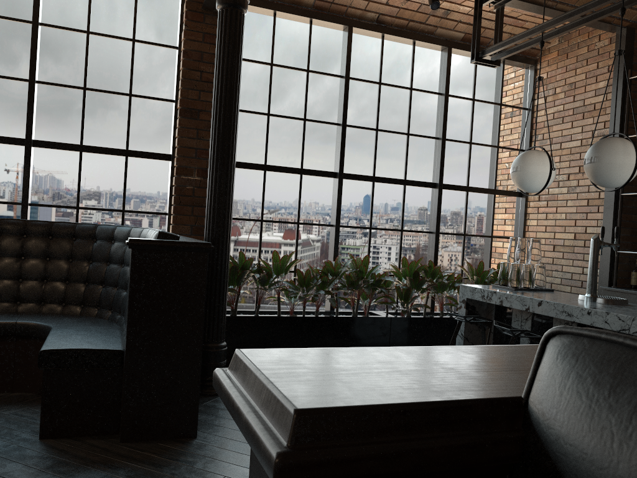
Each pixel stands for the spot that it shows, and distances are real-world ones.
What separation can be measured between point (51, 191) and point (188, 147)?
126 cm

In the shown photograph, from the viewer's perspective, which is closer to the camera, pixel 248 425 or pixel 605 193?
pixel 248 425

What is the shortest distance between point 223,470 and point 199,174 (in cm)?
299

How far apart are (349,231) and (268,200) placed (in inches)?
37.9

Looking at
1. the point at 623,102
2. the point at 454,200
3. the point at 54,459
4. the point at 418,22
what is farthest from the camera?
the point at 454,200

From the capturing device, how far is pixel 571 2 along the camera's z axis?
5151mm

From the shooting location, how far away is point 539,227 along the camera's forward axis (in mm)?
6459

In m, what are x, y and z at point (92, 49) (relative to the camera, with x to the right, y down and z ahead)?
(-2.04, -1.71, 4.98)

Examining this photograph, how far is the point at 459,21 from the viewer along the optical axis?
600 centimetres

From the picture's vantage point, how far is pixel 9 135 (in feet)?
15.7

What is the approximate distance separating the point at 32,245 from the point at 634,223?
5.62 meters

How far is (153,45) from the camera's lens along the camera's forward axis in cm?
517

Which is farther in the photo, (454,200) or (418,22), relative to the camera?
(454,200)

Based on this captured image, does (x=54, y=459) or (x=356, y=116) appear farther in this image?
(x=356, y=116)

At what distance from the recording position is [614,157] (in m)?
3.53

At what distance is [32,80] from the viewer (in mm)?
4749

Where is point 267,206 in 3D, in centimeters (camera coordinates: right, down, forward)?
(-52, -33, 561)

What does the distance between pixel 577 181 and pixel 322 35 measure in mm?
3145

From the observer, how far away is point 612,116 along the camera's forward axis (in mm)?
5578

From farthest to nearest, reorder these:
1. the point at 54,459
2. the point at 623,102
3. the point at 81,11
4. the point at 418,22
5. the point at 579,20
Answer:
1. the point at 418,22
2. the point at 623,102
3. the point at 81,11
4. the point at 579,20
5. the point at 54,459

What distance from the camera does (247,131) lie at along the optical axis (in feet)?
18.1

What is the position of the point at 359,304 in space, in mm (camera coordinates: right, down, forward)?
(429, 681, 5725)

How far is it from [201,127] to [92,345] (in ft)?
8.34
